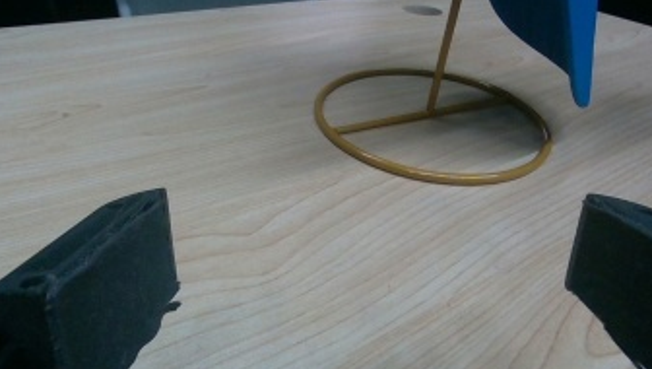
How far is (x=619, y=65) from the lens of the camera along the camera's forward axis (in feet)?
1.345

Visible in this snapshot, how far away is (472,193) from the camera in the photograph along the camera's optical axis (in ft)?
0.741

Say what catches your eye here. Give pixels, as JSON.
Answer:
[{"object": "thin gold wire stand", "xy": [435, 123]}]

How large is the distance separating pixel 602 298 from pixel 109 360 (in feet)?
0.294

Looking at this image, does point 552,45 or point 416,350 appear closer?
point 416,350

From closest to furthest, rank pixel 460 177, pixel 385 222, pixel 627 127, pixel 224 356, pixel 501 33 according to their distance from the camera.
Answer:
1. pixel 224 356
2. pixel 385 222
3. pixel 460 177
4. pixel 627 127
5. pixel 501 33

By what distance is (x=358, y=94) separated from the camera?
0.320 m

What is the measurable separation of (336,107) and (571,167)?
15.5cm

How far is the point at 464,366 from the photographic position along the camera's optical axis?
0.471ft

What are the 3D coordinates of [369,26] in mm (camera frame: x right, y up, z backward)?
(48, 172, -463)

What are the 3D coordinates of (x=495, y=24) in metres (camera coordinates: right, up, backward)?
(0.203, 0.191, -0.502)

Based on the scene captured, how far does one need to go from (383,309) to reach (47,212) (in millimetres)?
159

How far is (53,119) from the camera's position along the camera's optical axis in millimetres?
265

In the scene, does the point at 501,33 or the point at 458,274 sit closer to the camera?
the point at 458,274

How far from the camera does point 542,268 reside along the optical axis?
182mm

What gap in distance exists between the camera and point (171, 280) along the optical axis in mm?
90

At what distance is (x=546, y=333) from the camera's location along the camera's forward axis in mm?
156

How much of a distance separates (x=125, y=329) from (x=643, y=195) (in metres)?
0.267
